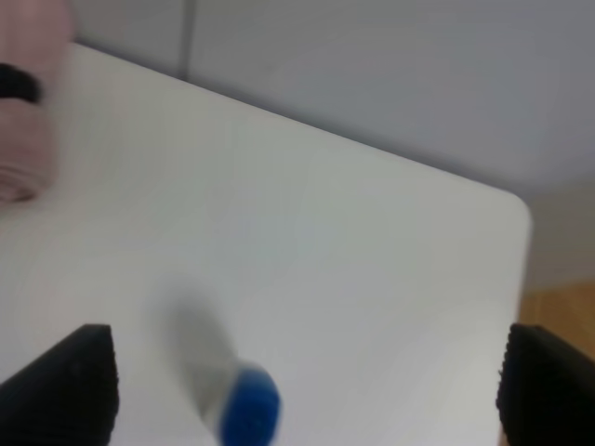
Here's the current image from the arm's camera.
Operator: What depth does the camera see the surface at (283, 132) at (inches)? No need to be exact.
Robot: 22 inches
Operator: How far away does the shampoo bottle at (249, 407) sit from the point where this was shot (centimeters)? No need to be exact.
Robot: 33 centimeters
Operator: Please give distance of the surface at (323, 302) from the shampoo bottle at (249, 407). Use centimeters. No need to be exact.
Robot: 20 centimeters
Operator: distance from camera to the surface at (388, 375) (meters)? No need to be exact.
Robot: 0.52 meters
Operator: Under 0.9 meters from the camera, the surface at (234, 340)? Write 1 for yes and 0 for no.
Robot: 1
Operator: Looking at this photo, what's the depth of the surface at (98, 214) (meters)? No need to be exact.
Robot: 0.49 meters
